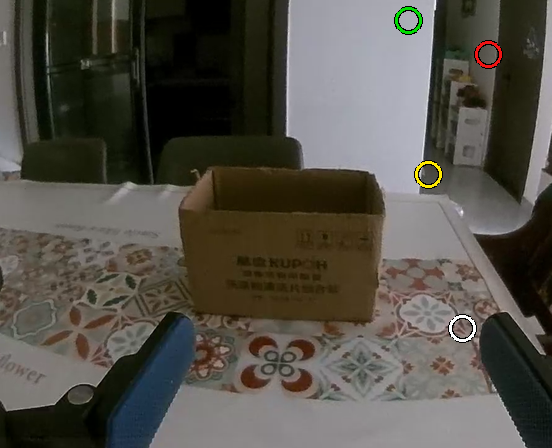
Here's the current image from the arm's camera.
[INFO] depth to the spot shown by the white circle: 43.0 cm
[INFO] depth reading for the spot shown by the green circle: 131.5 cm
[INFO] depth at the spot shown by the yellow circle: 324.2 cm
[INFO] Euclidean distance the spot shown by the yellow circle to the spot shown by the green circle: 214.2 cm
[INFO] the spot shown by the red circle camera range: 306.9 cm
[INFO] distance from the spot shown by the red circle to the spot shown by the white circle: 368.6 cm
